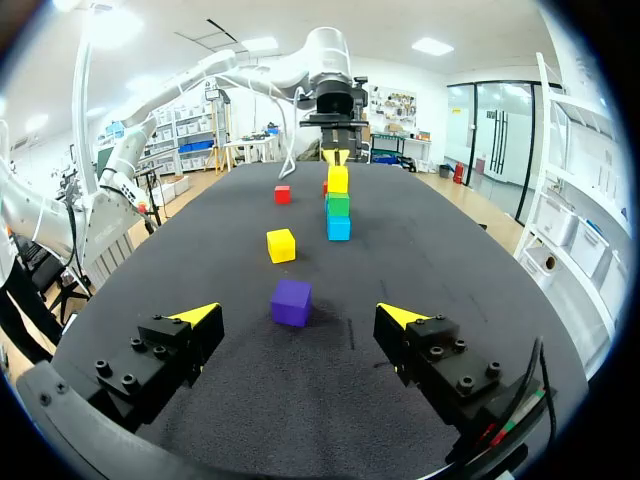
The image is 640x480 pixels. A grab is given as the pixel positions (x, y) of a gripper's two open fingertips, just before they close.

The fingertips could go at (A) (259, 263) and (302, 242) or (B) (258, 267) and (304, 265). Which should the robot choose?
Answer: A

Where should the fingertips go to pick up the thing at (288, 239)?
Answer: [[261, 254], [300, 248]]

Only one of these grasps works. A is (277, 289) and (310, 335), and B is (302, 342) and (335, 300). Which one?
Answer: A

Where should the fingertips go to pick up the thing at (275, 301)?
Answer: [[267, 304], [320, 315]]

